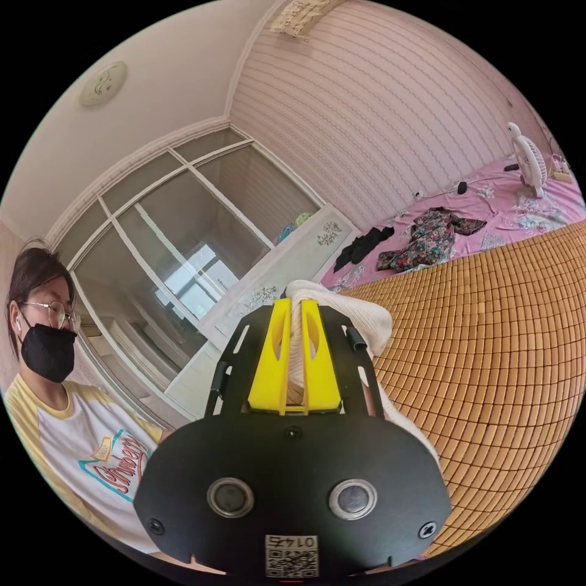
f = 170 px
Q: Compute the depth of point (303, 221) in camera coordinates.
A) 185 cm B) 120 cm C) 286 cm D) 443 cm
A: A
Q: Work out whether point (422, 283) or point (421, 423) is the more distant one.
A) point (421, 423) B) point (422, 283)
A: B
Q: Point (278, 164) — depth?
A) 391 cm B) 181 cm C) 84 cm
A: B
